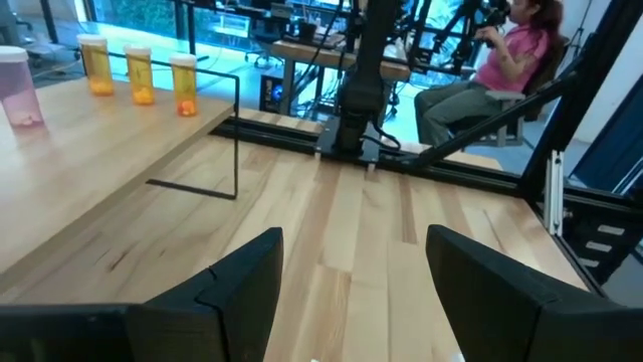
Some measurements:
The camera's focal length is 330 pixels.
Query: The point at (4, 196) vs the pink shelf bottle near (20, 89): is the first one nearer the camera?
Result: Yes
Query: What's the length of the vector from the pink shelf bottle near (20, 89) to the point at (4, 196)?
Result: ~12.3 cm
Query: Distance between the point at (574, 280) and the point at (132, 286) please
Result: ~55.5 cm
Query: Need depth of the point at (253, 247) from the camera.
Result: ~8.7 cm
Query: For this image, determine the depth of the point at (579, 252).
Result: ~65.1 cm
